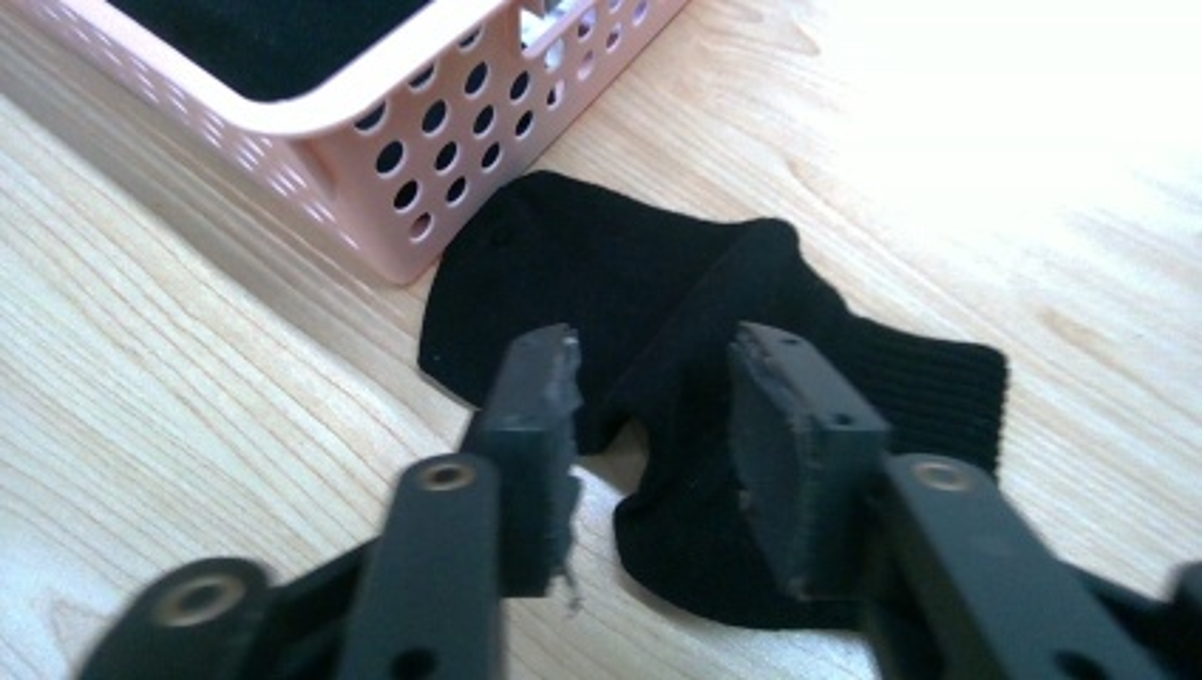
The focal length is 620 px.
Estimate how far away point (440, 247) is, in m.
0.188
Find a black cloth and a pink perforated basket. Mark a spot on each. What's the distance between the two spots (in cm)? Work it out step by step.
Black cloth: pixel (574, 256), depth ≈ 18.8 cm
Pink perforated basket: pixel (389, 148), depth ≈ 14.0 cm
Offset in the image plane ≈ 4.4 cm
Depth offset = 18.8 − 14.0 = 4.8 cm
Total distance = √(offset in the image plane² + depth offset²) = √(4.4² + 4.8²) = 6.5 cm
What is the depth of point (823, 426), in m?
0.072
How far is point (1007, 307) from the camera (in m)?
0.186
